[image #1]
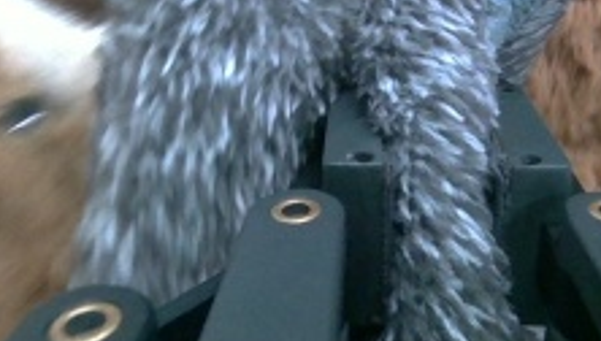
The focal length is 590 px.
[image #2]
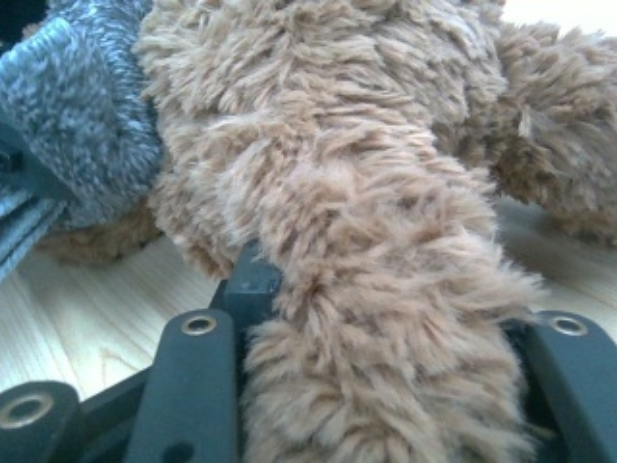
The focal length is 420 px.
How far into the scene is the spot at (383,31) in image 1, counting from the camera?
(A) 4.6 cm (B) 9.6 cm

B

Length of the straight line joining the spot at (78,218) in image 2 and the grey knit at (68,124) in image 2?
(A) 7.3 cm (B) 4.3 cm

B

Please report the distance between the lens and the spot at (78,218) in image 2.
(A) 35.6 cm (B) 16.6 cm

B

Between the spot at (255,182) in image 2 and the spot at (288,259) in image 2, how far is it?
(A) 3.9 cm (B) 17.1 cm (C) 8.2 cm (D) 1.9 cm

D

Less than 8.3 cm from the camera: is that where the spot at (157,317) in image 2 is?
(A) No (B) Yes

A

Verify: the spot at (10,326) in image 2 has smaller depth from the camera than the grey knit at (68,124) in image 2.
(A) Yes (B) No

B

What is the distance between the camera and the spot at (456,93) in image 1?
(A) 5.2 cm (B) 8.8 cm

B

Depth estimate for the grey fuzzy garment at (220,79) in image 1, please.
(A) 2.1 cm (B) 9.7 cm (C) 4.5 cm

B

